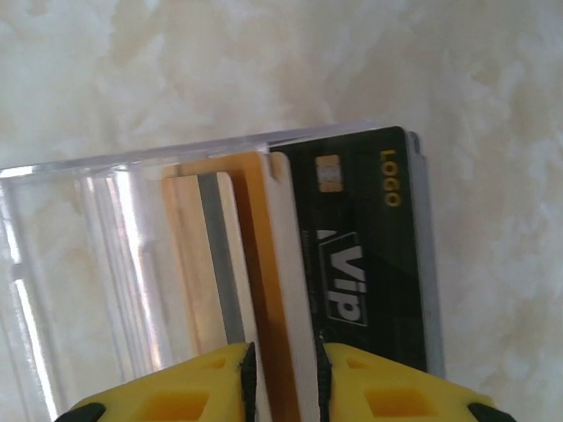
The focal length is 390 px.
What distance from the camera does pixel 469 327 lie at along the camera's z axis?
0.222m

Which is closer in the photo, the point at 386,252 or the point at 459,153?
the point at 386,252

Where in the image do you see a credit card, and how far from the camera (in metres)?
(290, 270), 0.103 metres

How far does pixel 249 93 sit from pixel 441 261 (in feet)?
0.440

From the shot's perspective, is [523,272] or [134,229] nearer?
[134,229]

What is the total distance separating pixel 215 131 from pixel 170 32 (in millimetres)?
41

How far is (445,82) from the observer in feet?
0.664

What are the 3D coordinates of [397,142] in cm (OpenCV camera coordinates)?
(3.0, -1.7, 10.0)

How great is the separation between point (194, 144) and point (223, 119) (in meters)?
0.016

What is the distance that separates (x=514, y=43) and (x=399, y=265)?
0.187 m

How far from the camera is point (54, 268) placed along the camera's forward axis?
13.9 cm

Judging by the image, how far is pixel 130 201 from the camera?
5.78 inches

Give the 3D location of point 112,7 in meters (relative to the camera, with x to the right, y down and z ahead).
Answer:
(-0.061, -0.074, 0.142)

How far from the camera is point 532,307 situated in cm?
24.2

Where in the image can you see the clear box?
(57, 270)

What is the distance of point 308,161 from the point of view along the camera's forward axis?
12.1cm

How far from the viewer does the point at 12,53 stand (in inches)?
5.16

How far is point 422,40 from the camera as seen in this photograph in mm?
195

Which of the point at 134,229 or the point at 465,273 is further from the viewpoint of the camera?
the point at 465,273
